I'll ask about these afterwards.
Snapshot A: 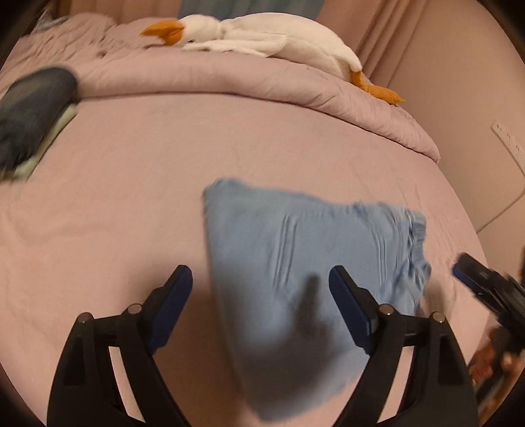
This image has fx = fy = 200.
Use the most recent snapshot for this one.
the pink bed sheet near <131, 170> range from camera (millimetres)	188
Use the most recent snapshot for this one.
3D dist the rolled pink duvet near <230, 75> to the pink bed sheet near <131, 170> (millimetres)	247
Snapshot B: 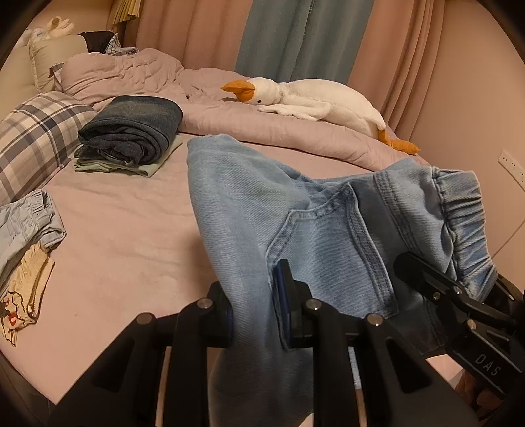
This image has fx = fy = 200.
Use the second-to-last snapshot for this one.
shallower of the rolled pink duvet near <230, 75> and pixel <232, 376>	pixel <232, 376>
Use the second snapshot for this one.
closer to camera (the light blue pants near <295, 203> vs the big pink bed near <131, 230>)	light blue pants
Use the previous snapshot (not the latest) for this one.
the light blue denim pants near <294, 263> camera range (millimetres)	162
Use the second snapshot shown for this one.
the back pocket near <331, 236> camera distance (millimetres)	122
